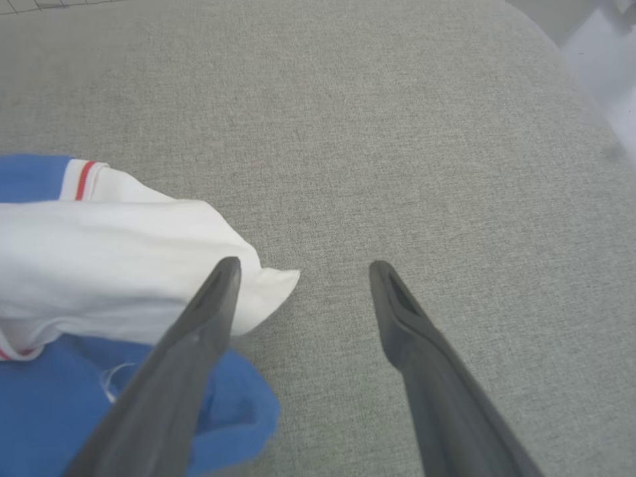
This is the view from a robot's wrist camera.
Of the spot at pixel (514, 269) and the spot at pixel (369, 353), the one in front from the camera's view is the spot at pixel (369, 353).
The camera sees the spot at pixel (559, 318) at a depth of 18.1 centimeters.
The camera is separated from the spot at pixel (413, 359) by 7.7 centimeters.
